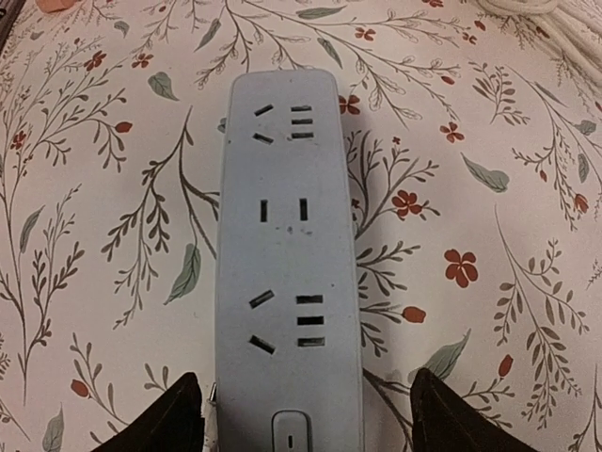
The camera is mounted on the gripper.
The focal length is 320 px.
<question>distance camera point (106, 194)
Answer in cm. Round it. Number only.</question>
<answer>14</answer>
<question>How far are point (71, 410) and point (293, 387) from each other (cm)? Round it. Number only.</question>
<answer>11</answer>
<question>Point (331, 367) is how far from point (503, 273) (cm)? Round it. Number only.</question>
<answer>9</answer>
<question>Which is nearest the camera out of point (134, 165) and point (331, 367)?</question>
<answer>point (331, 367)</answer>
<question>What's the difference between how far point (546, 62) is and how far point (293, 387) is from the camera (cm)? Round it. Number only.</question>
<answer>8</answer>
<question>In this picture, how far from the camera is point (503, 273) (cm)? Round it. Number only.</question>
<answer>12</answer>
